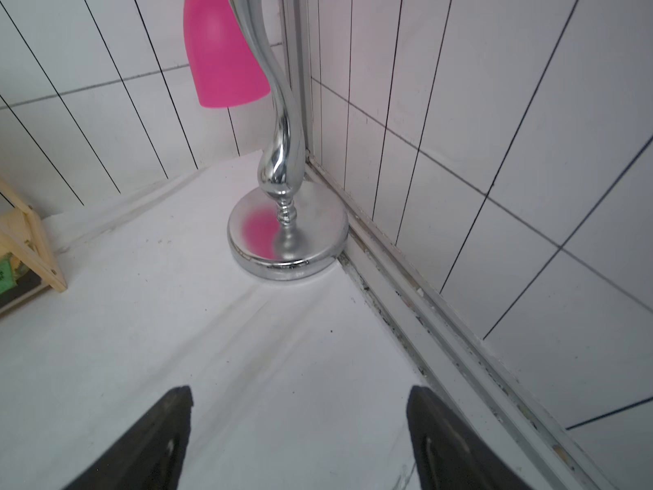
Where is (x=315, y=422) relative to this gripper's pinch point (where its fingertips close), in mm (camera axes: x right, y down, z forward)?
(-1, 78, 118)

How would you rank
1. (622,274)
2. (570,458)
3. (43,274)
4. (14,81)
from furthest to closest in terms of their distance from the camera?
1. (14,81)
2. (43,274)
3. (570,458)
4. (622,274)

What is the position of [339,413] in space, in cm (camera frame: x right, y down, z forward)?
(0.9, 12.3, 21.7)

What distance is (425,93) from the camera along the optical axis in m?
0.27

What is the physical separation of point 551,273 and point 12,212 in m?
0.64

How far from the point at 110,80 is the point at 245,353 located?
376mm

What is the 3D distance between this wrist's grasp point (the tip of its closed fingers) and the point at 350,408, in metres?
0.15

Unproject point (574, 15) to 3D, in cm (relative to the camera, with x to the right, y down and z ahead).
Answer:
(13.5, -11.7, 16.5)

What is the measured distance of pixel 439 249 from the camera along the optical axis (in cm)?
30.6

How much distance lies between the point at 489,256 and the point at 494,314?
0.169 feet

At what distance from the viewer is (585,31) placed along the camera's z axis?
164 mm

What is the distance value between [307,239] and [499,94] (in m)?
0.20

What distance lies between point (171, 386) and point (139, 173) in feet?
1.11

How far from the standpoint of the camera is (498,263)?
25.6cm

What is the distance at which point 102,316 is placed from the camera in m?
0.27

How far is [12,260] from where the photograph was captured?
11.12 inches

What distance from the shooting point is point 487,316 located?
274 mm

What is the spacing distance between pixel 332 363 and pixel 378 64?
0.953 feet

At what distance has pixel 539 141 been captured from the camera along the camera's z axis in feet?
0.66

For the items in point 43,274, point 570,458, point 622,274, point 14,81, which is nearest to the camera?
point 622,274

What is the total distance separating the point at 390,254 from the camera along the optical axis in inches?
13.03

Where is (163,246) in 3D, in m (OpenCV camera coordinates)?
(-0.216, 0.002, 0.339)

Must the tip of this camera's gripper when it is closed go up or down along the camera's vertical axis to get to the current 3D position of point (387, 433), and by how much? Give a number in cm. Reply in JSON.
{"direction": "down", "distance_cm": 8.1}

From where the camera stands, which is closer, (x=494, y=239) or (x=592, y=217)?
(x=592, y=217)

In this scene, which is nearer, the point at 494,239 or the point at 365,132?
the point at 494,239

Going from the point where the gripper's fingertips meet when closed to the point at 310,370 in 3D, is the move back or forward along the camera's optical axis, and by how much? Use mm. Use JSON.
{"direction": "forward", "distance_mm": 144}
